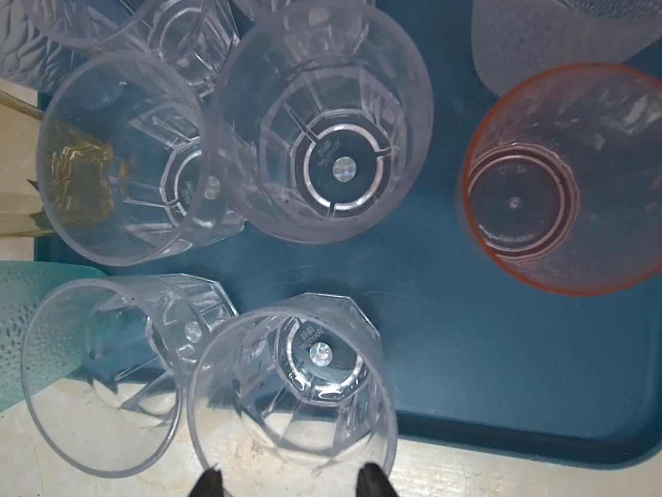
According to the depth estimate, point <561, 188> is 22.2 cm from the camera.
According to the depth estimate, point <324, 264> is 24.3 cm from the camera.
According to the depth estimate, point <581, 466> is 21.6 cm from the camera.
